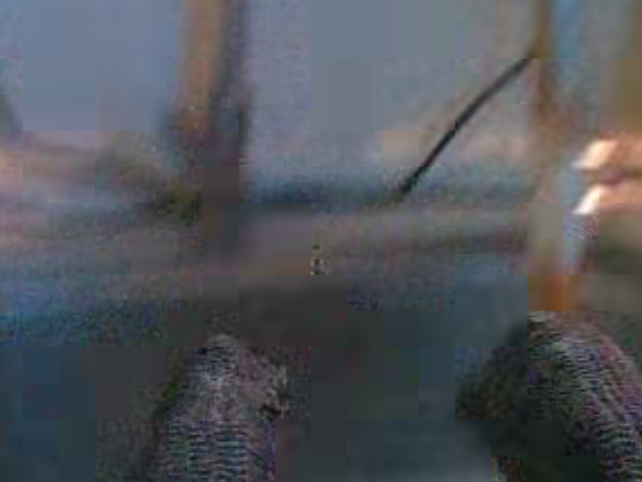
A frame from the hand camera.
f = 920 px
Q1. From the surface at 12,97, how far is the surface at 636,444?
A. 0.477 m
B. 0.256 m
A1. A. 0.477 m

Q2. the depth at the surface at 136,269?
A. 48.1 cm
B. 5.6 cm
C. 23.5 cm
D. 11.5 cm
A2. A. 48.1 cm

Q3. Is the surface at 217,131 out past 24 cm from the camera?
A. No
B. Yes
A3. B. Yes

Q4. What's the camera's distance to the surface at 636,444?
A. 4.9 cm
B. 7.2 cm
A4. B. 7.2 cm

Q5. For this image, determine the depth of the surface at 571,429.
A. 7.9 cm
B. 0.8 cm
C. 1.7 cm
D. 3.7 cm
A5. A. 7.9 cm

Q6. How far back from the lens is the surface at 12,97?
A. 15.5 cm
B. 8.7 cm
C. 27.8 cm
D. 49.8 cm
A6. D. 49.8 cm

